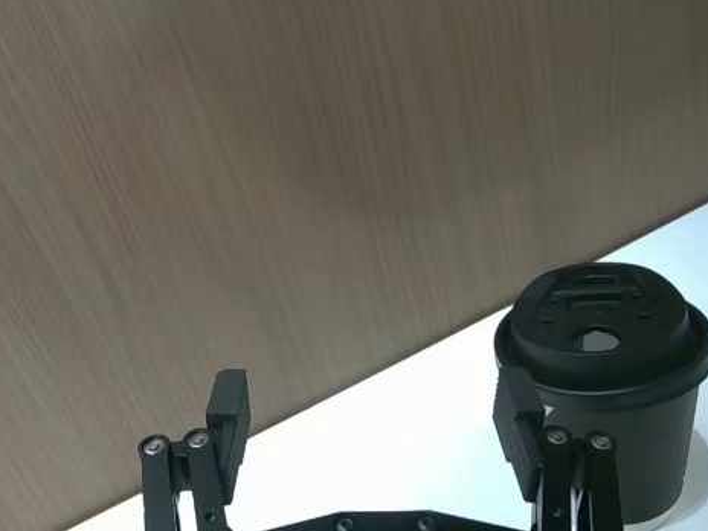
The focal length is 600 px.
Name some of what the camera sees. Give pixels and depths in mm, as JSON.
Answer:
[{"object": "cup", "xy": [605, 385], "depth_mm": 230}]

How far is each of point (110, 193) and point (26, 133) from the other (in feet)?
0.17

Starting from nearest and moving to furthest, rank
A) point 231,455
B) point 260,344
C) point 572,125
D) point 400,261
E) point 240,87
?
point 231,455, point 240,87, point 260,344, point 400,261, point 572,125

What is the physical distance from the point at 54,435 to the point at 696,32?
0.56 meters

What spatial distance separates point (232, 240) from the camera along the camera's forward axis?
0.37 meters

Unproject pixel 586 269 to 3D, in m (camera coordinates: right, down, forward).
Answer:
(0.111, 0.002, 0.285)

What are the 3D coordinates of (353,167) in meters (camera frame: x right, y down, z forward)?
(0.000, -0.064, 0.393)

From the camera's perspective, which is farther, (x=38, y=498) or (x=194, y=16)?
(x=38, y=498)

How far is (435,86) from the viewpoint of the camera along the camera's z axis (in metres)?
0.40

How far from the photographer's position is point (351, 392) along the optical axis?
0.44 m

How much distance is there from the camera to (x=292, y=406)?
1.395 feet

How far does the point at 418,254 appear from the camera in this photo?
0.43m

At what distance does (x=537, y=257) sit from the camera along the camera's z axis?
48.5 cm

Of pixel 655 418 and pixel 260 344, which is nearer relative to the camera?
pixel 655 418

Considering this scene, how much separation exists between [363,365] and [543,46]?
26.4 centimetres

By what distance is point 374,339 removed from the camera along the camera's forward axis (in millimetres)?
440

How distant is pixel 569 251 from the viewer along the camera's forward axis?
499 millimetres

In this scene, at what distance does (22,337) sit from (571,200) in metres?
0.40
